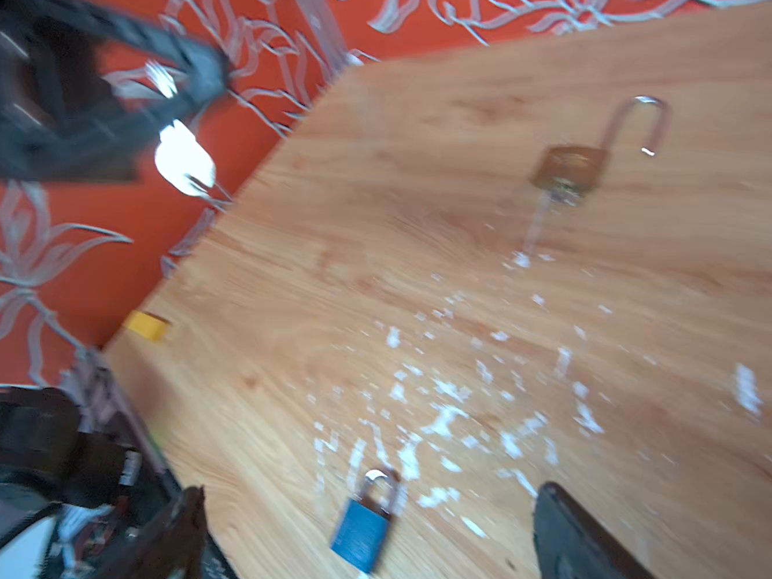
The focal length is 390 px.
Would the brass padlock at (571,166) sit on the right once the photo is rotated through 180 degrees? No.
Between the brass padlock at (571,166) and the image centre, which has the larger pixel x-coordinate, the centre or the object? The object.
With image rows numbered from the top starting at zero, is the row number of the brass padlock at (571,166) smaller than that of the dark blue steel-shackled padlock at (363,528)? Yes.
